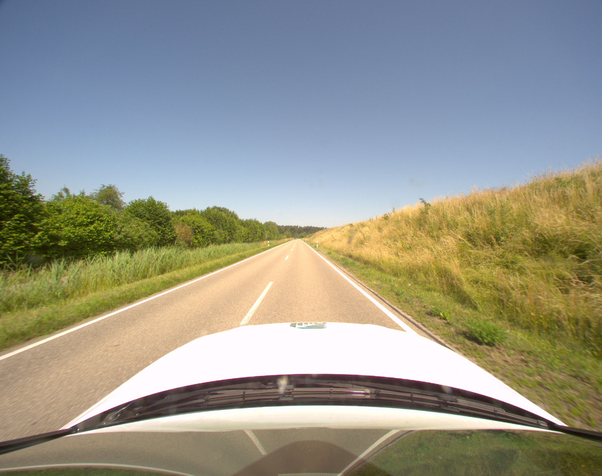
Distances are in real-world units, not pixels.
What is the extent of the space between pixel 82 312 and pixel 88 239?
39.5ft

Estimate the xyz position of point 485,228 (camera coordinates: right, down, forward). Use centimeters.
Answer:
(711, -30, 888)

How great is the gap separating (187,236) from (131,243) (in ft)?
29.7

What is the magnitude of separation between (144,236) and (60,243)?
19.0ft

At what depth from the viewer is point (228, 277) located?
8.76 metres

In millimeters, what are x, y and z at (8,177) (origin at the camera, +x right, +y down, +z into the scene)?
(-12953, -2534, 9823)

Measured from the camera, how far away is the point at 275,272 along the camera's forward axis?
10.0m

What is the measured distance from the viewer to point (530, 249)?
6.48 meters

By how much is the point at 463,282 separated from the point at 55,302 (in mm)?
10394

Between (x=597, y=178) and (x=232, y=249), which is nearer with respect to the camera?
(x=597, y=178)

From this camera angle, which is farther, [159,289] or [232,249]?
[232,249]

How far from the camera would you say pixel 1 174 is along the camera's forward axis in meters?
9.42

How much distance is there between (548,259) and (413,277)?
11.2 ft

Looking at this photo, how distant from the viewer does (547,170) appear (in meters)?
10.9

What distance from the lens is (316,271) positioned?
34.0 feet

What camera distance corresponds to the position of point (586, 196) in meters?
6.62

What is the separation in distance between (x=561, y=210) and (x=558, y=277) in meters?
2.56

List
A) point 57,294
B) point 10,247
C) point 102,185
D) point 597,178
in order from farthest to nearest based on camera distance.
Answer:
point 102,185 > point 10,247 > point 597,178 > point 57,294

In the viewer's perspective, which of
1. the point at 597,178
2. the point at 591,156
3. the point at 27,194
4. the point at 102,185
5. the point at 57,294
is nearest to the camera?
the point at 57,294

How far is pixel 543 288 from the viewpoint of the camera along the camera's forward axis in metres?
4.59

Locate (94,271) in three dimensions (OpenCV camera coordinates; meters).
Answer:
(-7.61, 1.23, 8.12)

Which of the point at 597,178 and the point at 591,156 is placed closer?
the point at 597,178

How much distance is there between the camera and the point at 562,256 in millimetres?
5586
